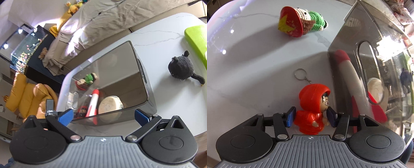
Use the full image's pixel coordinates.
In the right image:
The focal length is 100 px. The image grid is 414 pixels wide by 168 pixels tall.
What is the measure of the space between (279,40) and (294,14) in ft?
0.24

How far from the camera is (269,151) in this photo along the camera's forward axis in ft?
0.14

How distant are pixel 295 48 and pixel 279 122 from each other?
0.16 metres

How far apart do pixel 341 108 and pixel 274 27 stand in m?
0.24

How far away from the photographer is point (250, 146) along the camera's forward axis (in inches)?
1.66

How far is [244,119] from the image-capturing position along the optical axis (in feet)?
0.47

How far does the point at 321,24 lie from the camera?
0.20 metres

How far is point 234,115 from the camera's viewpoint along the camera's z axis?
0.458 feet

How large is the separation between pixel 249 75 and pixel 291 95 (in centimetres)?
9.4

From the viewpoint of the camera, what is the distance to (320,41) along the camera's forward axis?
0.22 m

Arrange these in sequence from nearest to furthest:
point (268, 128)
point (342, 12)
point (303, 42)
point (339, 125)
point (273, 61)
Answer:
point (339, 125)
point (268, 128)
point (273, 61)
point (303, 42)
point (342, 12)

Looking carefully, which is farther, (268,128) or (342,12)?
(342,12)

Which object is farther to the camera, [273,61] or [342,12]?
[342,12]

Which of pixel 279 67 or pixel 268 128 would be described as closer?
pixel 268 128

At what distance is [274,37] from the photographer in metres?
0.20

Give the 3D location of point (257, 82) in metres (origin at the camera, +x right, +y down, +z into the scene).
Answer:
(-0.101, -0.004, 0.166)

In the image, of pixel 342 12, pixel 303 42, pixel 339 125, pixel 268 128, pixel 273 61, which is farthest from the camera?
pixel 342 12

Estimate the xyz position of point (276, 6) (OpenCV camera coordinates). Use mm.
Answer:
(-112, -257, 223)

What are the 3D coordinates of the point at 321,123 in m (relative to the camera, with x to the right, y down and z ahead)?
(0.015, 0.054, 0.127)

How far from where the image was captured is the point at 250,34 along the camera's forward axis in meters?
0.18

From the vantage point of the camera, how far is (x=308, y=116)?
12.1cm

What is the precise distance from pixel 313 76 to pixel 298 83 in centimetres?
3.4

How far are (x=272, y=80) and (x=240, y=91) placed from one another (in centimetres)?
7.1
